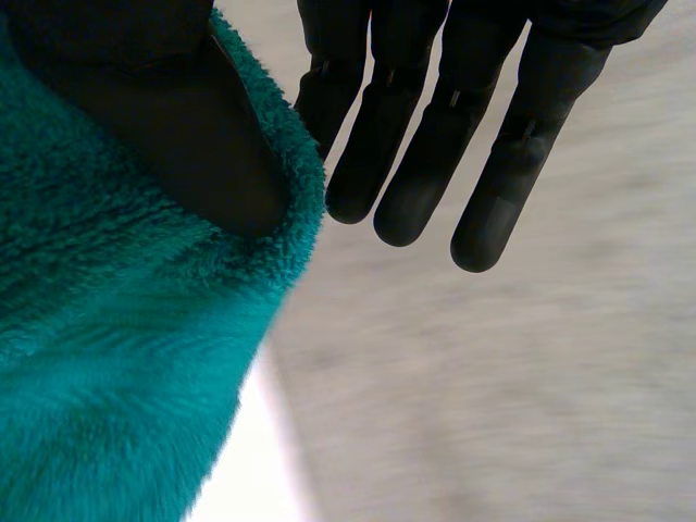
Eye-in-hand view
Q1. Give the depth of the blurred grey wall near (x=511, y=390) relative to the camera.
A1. Approximately 43.3 cm

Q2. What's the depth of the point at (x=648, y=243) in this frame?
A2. Approximately 42.2 cm

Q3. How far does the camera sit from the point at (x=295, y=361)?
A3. Approximately 48.8 cm

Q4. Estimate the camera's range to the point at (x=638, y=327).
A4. Approximately 41.4 cm

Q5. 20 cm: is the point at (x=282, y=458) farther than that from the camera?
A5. Yes

